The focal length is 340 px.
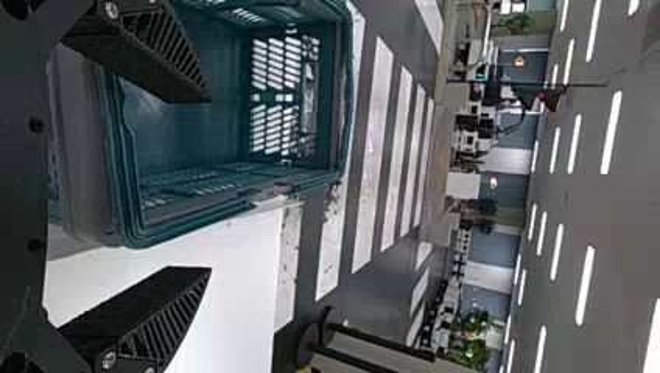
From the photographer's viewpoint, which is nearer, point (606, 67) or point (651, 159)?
point (651, 159)

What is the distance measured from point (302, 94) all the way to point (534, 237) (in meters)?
12.064

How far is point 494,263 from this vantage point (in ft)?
46.423

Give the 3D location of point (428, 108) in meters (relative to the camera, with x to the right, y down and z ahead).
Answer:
(1.664, -1.302, 5.691)

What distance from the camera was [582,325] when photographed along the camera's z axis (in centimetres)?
508.0

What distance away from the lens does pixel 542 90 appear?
5419 millimetres

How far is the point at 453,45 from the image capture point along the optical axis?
631.1 cm

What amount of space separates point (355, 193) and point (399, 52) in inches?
69.64

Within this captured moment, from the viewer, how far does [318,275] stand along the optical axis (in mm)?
2584

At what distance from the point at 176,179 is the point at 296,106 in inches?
7.22

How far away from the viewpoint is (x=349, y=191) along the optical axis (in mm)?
2933

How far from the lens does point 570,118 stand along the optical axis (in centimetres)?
800.5

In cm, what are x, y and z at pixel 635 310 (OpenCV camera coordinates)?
(329.3, 135.3, 361.0)

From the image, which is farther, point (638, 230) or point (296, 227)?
point (638, 230)

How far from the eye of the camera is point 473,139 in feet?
27.953

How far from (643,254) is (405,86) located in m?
3.192

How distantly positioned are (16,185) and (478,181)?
9011mm

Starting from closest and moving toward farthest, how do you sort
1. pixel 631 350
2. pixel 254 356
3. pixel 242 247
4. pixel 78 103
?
pixel 78 103 → pixel 242 247 → pixel 254 356 → pixel 631 350

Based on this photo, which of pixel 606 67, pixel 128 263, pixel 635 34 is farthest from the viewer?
pixel 606 67

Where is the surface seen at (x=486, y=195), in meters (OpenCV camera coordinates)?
(6.584, 0.428, 14.185)

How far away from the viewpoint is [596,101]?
19.867 ft

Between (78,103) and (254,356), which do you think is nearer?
(78,103)

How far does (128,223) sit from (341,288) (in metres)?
3.034
